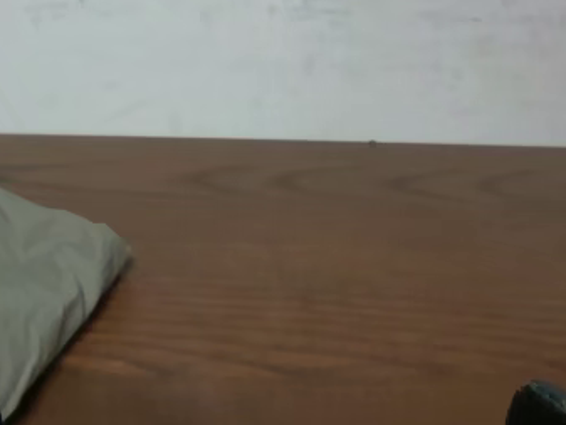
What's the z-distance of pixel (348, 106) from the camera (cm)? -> About 61.0 centimeters.
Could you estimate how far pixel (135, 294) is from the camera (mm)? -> Around 374 millimeters.
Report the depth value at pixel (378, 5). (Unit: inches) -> 21.9 inches from the camera.
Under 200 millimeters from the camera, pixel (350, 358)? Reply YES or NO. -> NO.
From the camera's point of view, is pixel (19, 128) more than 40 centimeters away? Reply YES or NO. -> YES.
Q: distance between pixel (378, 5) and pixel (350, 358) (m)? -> It comes to 0.374 meters.
